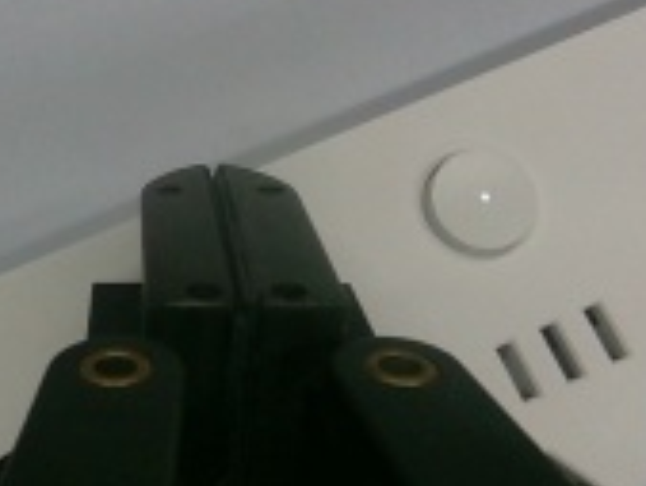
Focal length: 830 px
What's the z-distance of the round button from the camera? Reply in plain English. 118 millimetres or so.
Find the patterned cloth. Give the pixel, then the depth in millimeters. I can't see the patterned cloth here.
